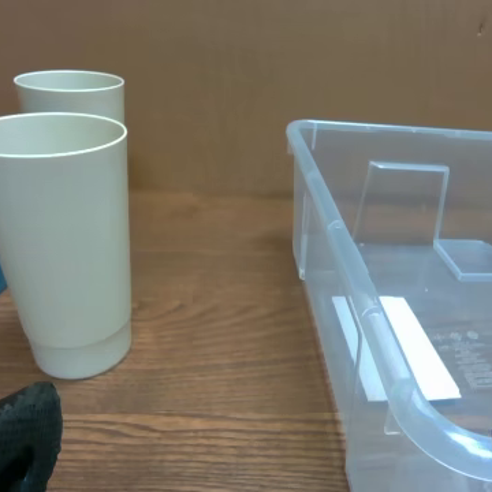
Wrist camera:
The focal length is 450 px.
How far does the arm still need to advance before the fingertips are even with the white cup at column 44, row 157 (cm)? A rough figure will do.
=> 15
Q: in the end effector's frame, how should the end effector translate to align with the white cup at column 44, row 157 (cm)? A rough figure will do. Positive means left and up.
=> 12, 1
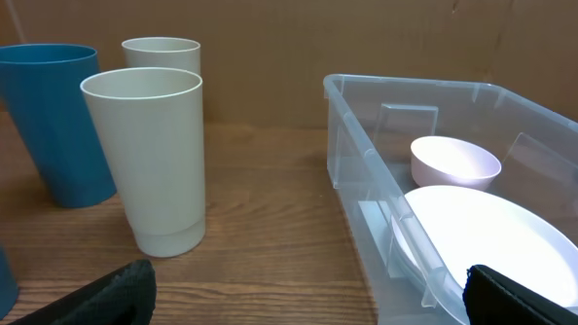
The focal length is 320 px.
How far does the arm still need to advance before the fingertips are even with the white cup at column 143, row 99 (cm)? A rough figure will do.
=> 15
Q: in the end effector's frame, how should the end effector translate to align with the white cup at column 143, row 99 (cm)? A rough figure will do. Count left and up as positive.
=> 12, 1
